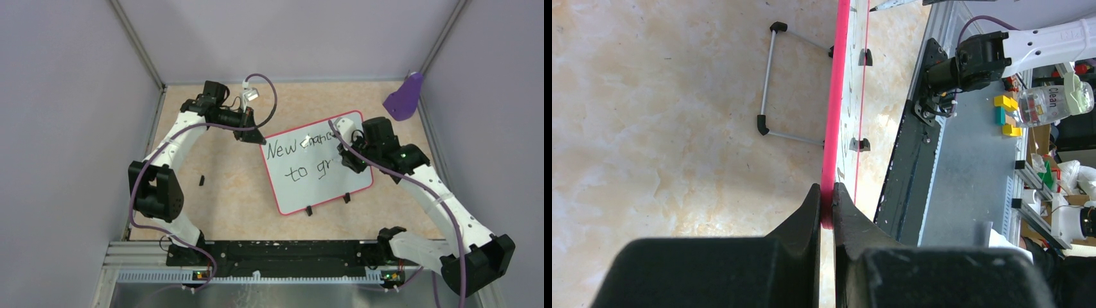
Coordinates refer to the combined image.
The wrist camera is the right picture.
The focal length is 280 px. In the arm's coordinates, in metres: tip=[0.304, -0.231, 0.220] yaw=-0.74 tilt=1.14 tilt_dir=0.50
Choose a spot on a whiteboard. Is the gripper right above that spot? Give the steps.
Whiteboard: pixel (834, 96)
Spot straight below the gripper: (724, 195)
Offset right in the image: about -0.008 m (measured in the arm's xy plane; from this camera angle, the point appears right of the landing spot)
Offset up in the image: about 0.046 m
Image right, in the arm's axes = (cos(yaw), sin(yaw)) = (cos(-0.74), sin(-0.74)) = (0.738, -0.674)
Image up, in the arm's axes = (-sin(yaw), cos(yaw)) = (0.674, 0.738)
Move = offset right * image right + offset up * image up = -0.008 * (0.738, -0.674) + 0.046 * (0.674, 0.738) = (0.025, 0.039) m
Goal = tip + move = (0.304, -0.231) + (0.025, 0.039) = (0.329, -0.192) m
Distance to move = sqrt(0.025^2 + 0.039^2) = 0.046 m
Lined up (within 0.02 m)? 0.046 >= 0.02, so no
